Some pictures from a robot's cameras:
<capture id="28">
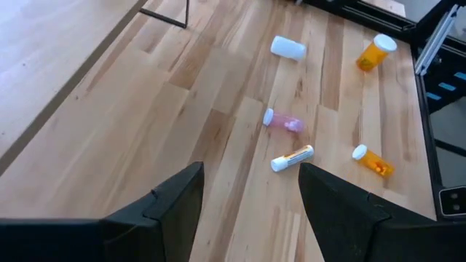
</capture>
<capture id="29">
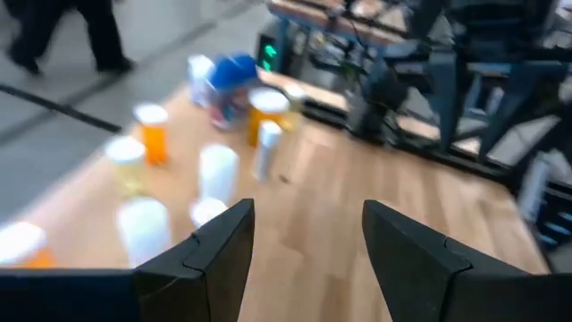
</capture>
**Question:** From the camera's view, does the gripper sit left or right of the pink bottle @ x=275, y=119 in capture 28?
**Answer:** left

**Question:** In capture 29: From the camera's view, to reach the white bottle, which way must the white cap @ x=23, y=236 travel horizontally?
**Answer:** right

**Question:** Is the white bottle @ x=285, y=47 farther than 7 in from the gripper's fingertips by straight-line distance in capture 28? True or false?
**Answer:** true

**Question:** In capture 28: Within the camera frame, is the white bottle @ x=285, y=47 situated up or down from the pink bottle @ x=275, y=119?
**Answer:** up

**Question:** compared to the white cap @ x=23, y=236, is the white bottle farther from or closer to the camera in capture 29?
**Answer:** farther

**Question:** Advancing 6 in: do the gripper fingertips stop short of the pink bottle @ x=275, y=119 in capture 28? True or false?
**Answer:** true

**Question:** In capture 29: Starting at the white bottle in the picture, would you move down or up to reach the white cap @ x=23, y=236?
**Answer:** down

